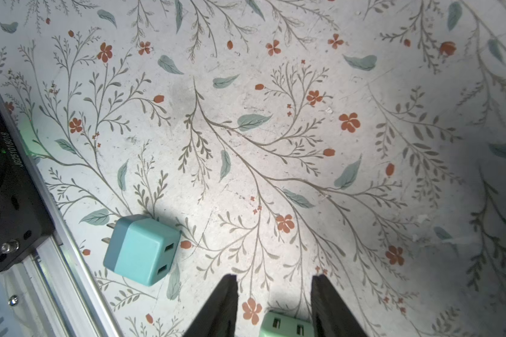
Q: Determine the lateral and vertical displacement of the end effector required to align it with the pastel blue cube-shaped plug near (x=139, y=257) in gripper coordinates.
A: left: 0.111 m and down: 0.042 m
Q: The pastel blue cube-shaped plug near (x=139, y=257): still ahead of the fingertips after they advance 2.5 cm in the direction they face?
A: yes
